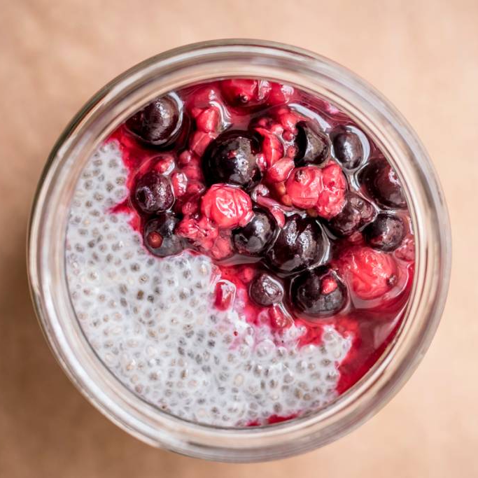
Operator: i need the depth for the glass jar
Robot: 0.199m
Operator: Pixel [122, 312] further away than pixel [476, 119]?
Robot: No
Operator: What's the z-distance of the blueberry @ [297, 245] from the camera?
Robot: 0.199m
Operator: Depth estimate for pixel [222, 282], please.
Robot: 0.202m
Operator: How far apart, point to point, are the glass jar @ [134, 100] and the blueberry @ [297, 245]?
Robot: 0.044m
Operator: Give the depth of pixel [381, 306] relative to the camera.
Robot: 0.210m
